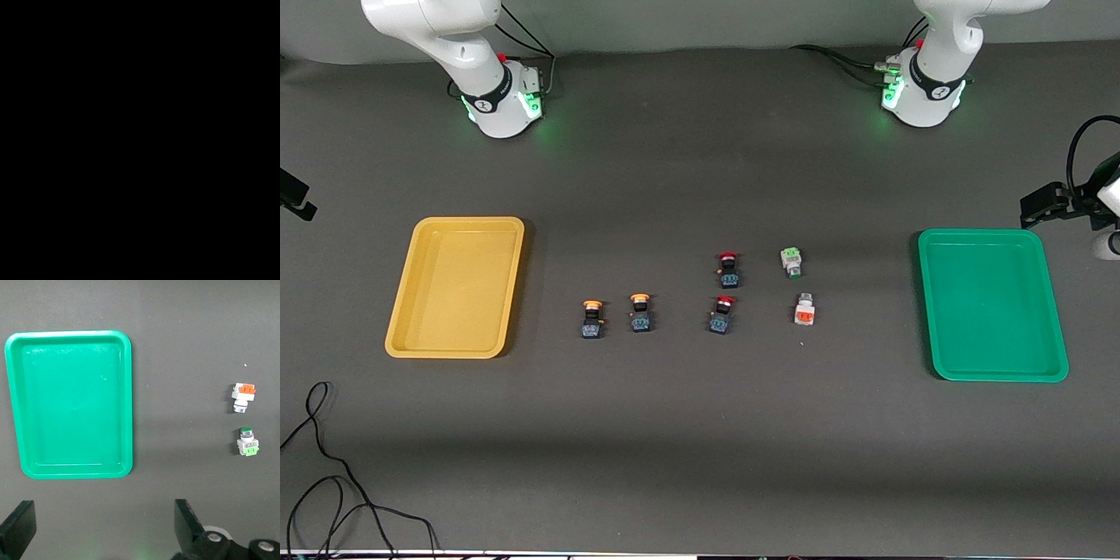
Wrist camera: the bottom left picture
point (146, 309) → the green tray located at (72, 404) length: 26 centimetres
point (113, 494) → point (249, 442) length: 35 centimetres
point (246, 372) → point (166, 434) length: 23 centimetres
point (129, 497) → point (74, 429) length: 22 centimetres
